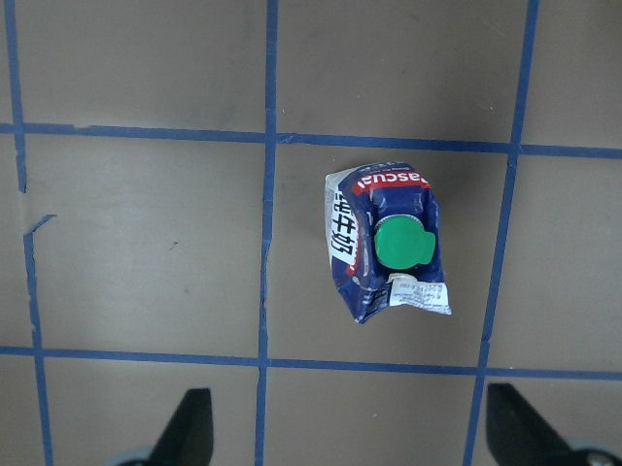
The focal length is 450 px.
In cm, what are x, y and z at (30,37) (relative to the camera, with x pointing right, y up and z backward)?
(-26.2, 18.2, -41.6)

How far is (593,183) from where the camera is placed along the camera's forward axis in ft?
1.458

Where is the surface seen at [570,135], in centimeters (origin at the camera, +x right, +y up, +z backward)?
(24.8, 9.4, -43.4)

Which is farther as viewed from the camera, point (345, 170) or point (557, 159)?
point (557, 159)

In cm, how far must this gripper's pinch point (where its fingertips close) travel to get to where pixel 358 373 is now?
34.7

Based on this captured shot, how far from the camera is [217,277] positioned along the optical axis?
0.468 meters

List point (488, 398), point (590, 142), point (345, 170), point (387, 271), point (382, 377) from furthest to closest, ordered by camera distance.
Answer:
point (382, 377)
point (590, 142)
point (345, 170)
point (387, 271)
point (488, 398)

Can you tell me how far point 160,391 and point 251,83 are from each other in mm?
343

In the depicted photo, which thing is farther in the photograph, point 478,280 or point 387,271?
point 478,280

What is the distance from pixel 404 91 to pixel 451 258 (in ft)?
0.566

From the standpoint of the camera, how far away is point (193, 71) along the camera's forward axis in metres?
0.422

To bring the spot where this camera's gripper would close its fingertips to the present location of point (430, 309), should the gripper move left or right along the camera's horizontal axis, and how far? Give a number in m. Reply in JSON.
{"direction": "right", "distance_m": 0.055}

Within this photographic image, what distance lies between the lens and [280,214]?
0.452 meters

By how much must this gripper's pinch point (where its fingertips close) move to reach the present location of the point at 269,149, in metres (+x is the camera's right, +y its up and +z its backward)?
(-0.054, 0.138, -0.278)

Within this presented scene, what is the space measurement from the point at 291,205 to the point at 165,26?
0.659 feet

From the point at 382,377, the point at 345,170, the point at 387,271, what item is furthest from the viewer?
the point at 382,377

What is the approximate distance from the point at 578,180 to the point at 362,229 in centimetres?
29.2

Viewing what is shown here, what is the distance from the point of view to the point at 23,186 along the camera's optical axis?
448 mm

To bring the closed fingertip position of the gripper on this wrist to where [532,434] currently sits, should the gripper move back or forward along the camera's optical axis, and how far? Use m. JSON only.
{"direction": "back", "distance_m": 0.046}

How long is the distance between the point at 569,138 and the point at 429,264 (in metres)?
0.269

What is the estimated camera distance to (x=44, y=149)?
1.442 ft

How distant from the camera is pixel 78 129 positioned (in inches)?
17.14

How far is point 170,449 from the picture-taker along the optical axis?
0.110m

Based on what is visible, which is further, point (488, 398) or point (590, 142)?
point (590, 142)

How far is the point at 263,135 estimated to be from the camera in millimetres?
435

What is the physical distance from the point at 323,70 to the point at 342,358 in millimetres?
296

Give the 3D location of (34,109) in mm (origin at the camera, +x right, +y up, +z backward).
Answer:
(-267, 119, -431)
